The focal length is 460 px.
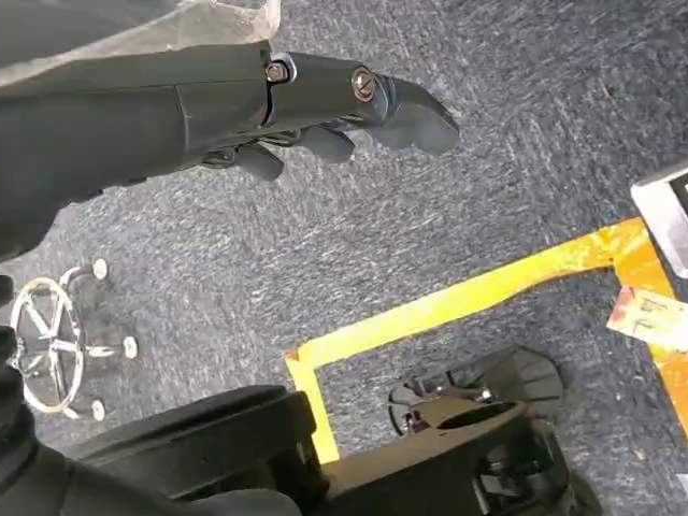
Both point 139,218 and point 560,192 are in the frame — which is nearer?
point 560,192

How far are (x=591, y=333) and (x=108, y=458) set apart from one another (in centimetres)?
54.9

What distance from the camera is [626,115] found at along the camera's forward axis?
541 millimetres

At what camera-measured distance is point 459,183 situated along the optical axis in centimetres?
63.3

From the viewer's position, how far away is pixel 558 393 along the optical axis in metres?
0.554

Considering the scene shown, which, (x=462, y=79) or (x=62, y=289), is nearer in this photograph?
(x=462, y=79)

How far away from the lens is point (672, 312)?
1.682ft

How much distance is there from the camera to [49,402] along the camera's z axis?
1.080 m

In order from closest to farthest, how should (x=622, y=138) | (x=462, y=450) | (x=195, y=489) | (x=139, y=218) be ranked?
(x=195, y=489), (x=462, y=450), (x=622, y=138), (x=139, y=218)

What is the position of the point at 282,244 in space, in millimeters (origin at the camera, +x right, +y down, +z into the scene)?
(-105, -22, 777)

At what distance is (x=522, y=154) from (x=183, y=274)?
2.104 ft

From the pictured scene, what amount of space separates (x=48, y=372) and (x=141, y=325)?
13.54 inches

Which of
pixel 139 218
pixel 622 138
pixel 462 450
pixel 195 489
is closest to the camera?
pixel 195 489

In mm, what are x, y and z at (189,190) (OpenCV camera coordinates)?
(-304, -132, 895)

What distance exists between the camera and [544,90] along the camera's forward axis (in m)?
0.584

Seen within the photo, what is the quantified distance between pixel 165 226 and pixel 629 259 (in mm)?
796

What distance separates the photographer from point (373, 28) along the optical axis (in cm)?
70.7

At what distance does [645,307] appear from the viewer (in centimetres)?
52.4

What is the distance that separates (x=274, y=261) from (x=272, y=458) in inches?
25.02

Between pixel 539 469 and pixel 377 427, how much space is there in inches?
18.70

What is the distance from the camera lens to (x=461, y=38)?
0.639m

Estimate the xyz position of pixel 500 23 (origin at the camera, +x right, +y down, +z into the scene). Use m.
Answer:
(0.206, -0.311, 0.614)

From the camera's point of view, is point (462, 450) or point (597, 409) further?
point (597, 409)
